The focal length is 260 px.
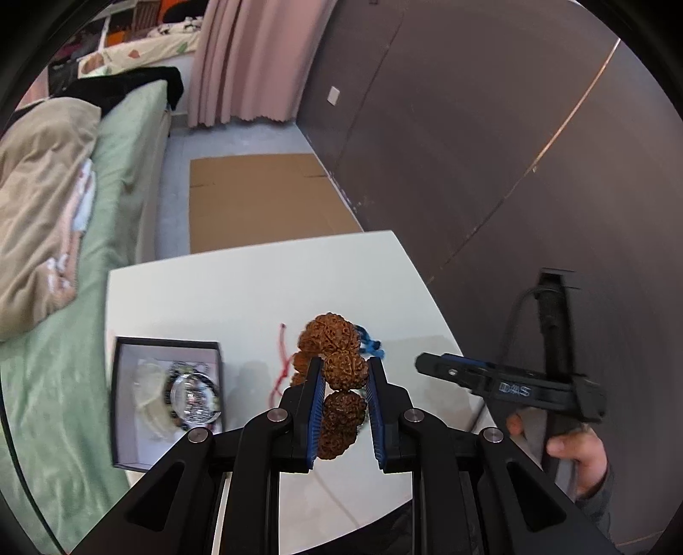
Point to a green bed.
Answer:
(128, 141)

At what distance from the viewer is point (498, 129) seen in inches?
19.09

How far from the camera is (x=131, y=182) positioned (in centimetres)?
39.5

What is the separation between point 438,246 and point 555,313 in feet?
2.165

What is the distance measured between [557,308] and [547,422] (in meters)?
0.091

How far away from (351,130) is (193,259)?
102.4 cm

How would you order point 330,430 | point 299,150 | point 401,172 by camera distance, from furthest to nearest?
point 299,150
point 401,172
point 330,430

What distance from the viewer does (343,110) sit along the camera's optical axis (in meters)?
1.026

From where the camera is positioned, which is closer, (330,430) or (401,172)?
(330,430)

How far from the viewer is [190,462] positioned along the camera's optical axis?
5.4cm

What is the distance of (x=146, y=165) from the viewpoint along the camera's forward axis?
0.526 meters

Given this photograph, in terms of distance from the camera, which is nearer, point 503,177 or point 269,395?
point 269,395

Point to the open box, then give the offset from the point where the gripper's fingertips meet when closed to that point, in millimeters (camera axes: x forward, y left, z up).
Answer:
(167, 401), offset (66, 170, -67)

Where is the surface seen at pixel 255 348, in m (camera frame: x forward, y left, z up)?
(0.271, 0.095, -0.056)

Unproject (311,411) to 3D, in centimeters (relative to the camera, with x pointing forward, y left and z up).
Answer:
(8.5, 1.1, -4.0)

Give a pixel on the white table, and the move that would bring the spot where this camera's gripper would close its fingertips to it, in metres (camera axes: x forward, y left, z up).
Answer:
(239, 290), offset (0.168, 0.125, 0.042)

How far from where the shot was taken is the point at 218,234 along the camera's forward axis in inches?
34.11

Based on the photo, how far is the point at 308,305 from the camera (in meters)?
0.319

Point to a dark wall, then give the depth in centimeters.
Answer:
(470,128), 55.6 centimeters

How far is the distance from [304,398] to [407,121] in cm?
93.8

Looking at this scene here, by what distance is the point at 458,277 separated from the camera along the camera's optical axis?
729mm
